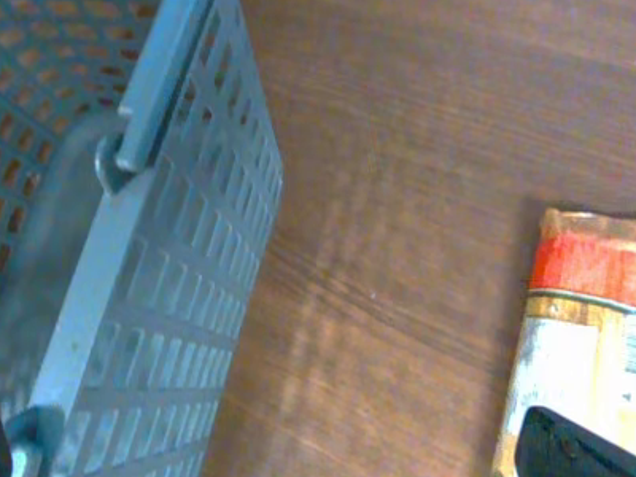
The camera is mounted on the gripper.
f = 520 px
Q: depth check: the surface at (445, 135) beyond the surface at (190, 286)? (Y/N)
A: Y.
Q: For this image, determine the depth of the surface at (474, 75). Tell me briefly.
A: The surface at (474, 75) has a depth from the camera of 46.5 cm.
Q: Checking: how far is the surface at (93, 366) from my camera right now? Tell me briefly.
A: The depth of the surface at (93, 366) is 15.6 cm.
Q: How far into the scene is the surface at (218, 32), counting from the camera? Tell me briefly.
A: Looking through the camera, the surface at (218, 32) is about 22.6 cm away.
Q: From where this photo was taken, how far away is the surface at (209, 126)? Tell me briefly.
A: The estimated depth of the surface at (209, 126) from the camera is 23.4 cm.
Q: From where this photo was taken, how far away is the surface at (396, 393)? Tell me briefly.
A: The surface at (396, 393) lies at roughly 39.5 cm from the camera.
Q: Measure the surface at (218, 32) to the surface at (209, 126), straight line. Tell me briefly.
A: Going straight from the surface at (218, 32) to the surface at (209, 126) covers 4.1 cm.
